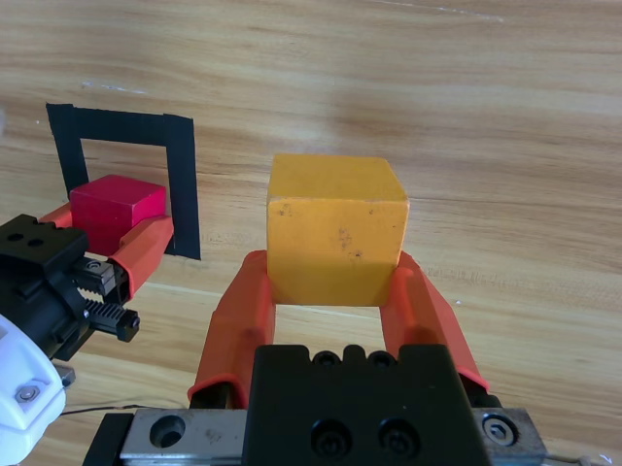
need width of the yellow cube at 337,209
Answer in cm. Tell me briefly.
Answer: The yellow cube at 337,209: about 4.3 cm.
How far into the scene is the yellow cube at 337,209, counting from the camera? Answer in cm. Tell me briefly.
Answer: Depth: 11.6 cm.
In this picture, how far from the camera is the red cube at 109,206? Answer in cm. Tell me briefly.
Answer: The camera is 22.1 cm from the red cube at 109,206.
